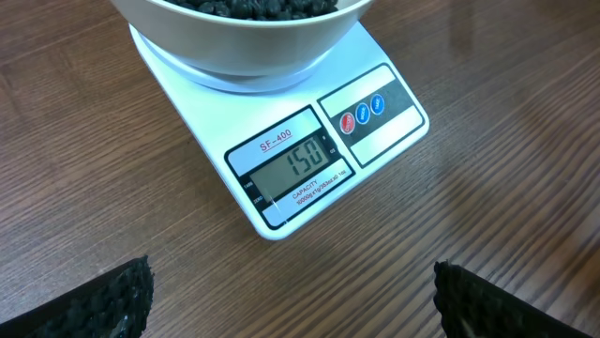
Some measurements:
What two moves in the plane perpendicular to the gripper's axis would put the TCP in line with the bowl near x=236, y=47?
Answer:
1.1 inches left, then 2.4 inches up
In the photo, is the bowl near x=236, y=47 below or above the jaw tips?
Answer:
Above
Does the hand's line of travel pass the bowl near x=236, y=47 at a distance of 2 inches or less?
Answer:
No
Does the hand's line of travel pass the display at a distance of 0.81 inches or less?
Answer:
Yes
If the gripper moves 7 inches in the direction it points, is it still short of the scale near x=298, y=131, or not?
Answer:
No
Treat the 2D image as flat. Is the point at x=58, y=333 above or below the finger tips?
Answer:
Below
